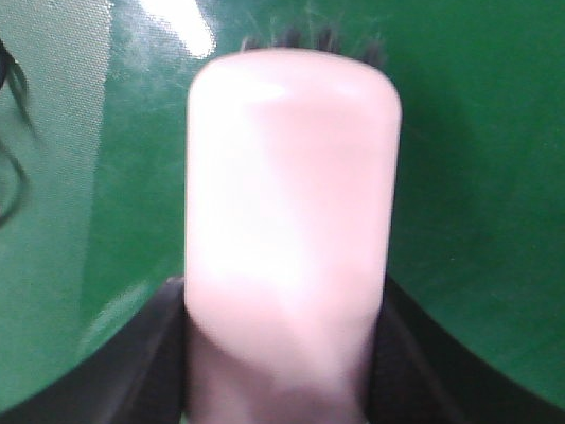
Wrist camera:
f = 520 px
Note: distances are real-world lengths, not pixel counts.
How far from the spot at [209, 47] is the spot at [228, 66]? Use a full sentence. distance from the spot at [228, 66] to the spot at [209, 47] is roughly 4.8 inches
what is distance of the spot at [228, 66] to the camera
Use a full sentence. The image puts the spot at [228, 66] at a depth of 3.8 inches.
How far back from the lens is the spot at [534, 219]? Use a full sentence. The camera is separated from the spot at [534, 219] by 8.8 inches.
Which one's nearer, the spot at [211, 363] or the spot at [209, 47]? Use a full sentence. In this photo, of the spot at [211, 363] and the spot at [209, 47], the one closer to the camera is the spot at [211, 363].
